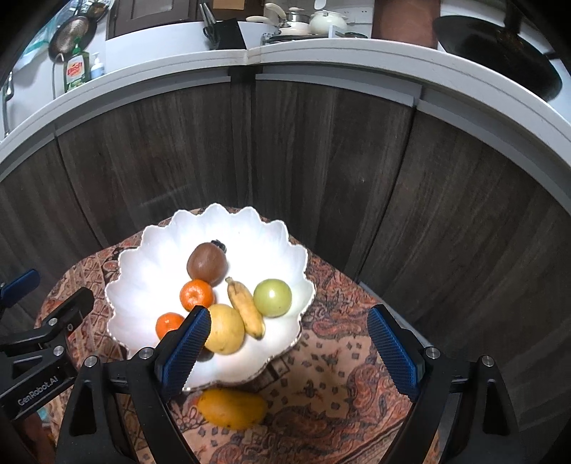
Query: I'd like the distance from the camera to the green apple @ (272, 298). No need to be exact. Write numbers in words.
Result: Twenty-five centimetres
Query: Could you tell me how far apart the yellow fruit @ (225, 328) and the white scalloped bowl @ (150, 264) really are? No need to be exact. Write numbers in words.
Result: Eighteen centimetres
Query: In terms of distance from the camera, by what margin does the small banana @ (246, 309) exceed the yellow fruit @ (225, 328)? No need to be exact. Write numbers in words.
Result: Five centimetres
